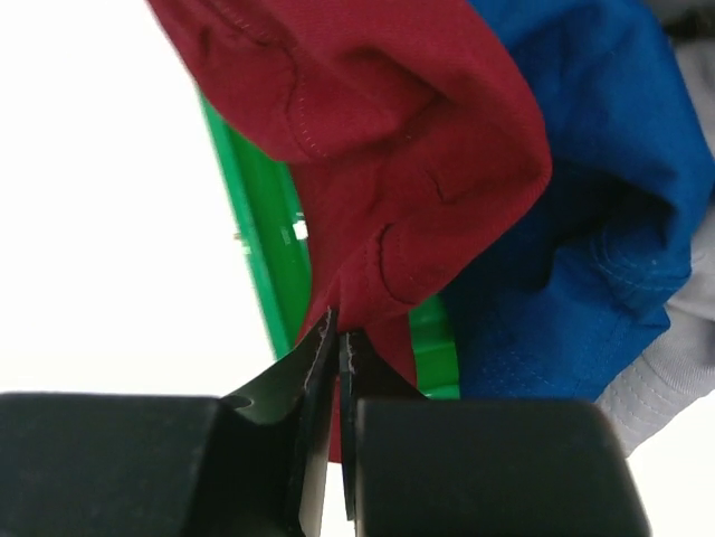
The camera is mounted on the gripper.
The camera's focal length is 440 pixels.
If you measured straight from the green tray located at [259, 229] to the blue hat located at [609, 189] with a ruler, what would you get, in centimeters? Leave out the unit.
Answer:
17.2
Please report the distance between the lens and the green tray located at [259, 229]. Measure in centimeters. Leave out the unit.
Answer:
24.7
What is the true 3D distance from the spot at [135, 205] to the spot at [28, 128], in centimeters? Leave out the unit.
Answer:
10.3
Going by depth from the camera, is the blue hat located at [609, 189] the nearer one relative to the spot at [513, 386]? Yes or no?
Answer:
Yes.
